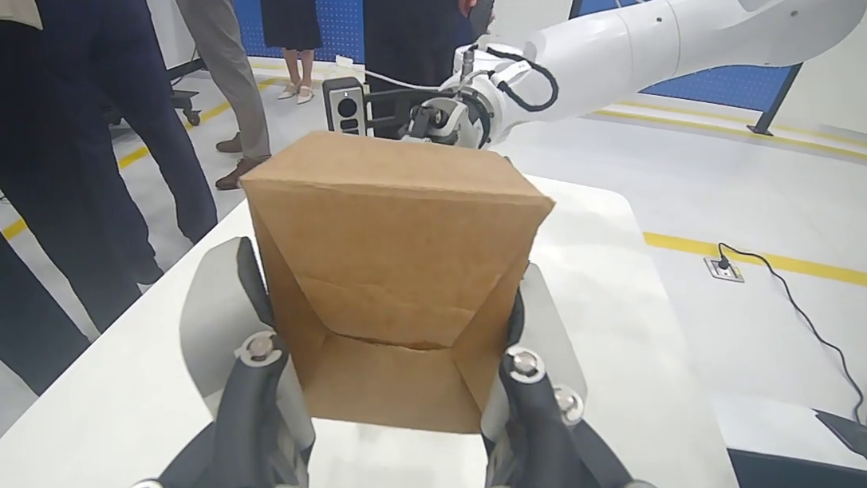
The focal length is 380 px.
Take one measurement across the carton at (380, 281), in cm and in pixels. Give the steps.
Actual size: about 6.8 cm
Edges: (263, 268), (514, 297)
Size in the image = sqrt((514 - 263)^2 + (297 - 268)^2) = 253 px
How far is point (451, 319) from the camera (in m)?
0.108
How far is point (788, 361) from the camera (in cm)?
113.7
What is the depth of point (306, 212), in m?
0.091
